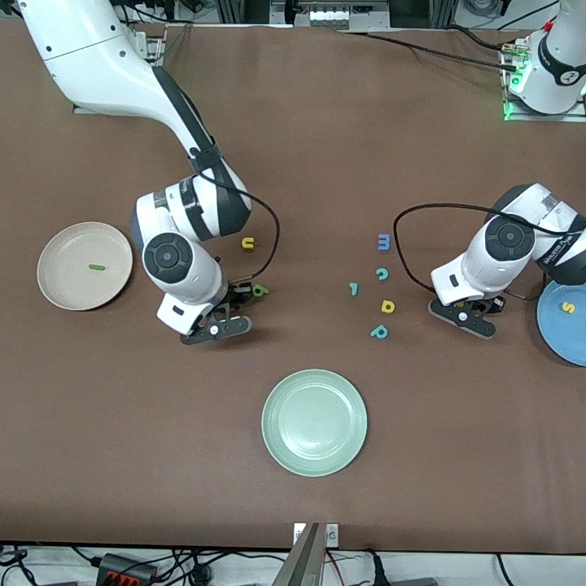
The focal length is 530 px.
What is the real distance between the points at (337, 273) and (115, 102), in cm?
57.1
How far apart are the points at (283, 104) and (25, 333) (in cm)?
75.9
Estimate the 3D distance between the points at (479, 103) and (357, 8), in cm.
122.3
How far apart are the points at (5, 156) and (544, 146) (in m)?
1.245
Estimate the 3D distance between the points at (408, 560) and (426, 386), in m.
0.317
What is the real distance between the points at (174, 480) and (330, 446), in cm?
29.9
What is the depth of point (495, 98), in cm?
127.5
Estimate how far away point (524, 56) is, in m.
1.265
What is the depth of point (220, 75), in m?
1.301
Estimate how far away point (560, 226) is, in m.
0.781
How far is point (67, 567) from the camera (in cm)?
95.4
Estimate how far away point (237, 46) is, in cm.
132.5
